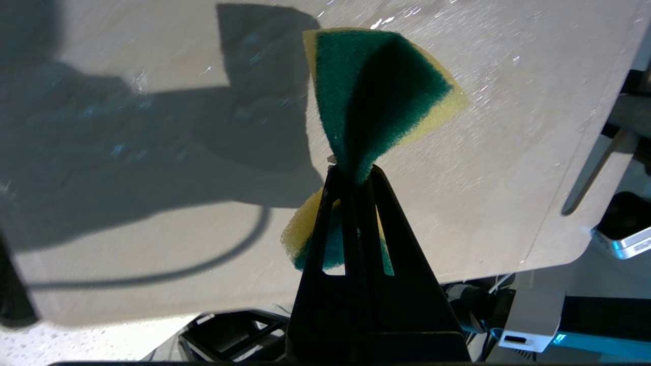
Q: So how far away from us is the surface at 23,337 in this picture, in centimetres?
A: I'd estimate 26 centimetres.
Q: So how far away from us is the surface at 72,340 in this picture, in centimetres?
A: I'd estimate 28 centimetres.
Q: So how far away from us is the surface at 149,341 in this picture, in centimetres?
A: I'd estimate 33 centimetres.
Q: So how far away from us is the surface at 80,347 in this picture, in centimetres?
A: I'd estimate 29 centimetres.
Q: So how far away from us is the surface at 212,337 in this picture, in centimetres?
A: I'd estimate 79 centimetres.
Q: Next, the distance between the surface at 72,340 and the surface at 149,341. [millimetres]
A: Looks like 64 millimetres.
